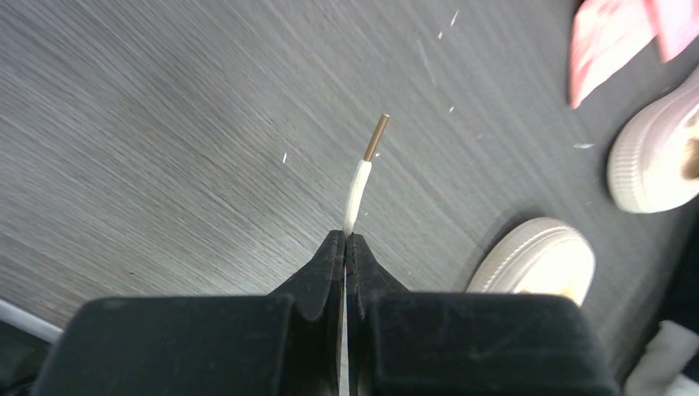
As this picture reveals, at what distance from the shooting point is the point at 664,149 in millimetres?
318

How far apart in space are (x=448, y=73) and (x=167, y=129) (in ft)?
0.667

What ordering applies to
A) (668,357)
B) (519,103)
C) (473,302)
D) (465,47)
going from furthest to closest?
(668,357)
(519,103)
(465,47)
(473,302)

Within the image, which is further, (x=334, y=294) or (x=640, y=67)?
(x=640, y=67)

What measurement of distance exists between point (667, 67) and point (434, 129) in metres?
0.282

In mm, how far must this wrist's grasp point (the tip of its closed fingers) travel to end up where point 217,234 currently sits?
123

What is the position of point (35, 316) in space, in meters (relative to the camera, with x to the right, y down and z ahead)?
(-0.186, 0.069, 0.209)

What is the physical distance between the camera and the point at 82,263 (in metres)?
0.212

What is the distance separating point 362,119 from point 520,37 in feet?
0.513

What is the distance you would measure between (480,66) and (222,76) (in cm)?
19.6

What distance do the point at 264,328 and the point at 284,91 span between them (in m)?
0.221

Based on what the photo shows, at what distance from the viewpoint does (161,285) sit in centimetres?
23.0

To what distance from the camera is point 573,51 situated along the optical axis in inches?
12.13

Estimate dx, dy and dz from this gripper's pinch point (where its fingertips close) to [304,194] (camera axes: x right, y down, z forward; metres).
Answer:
(-0.029, -0.022, 0.103)

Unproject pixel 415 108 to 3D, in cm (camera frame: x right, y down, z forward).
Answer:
(5.0, -7.0, 27.1)

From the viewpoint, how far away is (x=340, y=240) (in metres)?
0.138

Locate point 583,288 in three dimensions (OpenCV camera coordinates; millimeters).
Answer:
(204, 77, 307)

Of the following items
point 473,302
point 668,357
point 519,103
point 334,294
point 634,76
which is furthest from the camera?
point 668,357

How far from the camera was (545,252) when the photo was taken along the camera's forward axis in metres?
0.288

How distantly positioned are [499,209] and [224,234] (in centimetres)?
23.4

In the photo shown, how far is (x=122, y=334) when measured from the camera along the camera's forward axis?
0.032 meters

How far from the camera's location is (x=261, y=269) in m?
0.252

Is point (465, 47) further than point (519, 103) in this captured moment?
No

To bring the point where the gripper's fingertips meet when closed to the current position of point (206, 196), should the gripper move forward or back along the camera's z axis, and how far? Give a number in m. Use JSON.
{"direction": "forward", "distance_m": 0.080}

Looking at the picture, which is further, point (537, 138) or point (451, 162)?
point (537, 138)

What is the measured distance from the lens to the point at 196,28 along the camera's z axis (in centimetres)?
20.9

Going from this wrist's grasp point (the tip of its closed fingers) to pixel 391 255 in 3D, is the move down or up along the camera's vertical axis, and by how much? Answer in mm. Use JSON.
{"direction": "down", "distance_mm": 27}
